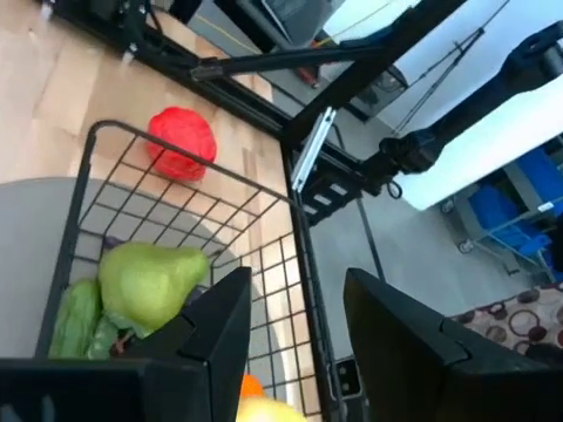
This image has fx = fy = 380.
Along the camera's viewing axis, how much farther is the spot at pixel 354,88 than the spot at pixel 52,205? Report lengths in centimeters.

31 cm.

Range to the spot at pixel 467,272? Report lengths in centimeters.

378 cm.

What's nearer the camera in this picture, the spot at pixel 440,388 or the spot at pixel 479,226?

The spot at pixel 440,388.

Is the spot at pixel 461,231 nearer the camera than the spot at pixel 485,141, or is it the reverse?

The spot at pixel 485,141.

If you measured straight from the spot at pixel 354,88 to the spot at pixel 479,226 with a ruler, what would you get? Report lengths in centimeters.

379 cm.

